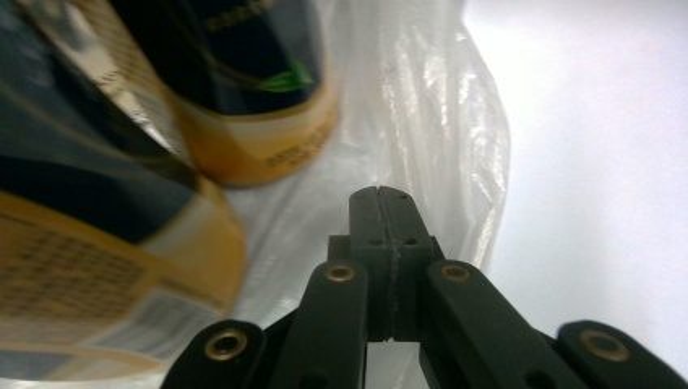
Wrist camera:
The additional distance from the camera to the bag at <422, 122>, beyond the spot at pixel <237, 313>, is four centimetres.
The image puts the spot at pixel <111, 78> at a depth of twelve centimetres.
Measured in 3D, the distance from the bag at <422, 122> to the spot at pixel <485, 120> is two centimetres.
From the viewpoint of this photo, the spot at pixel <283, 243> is ten centimetres away.
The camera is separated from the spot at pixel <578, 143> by thirteen centimetres.
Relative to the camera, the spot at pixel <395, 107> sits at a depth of thirteen centimetres.
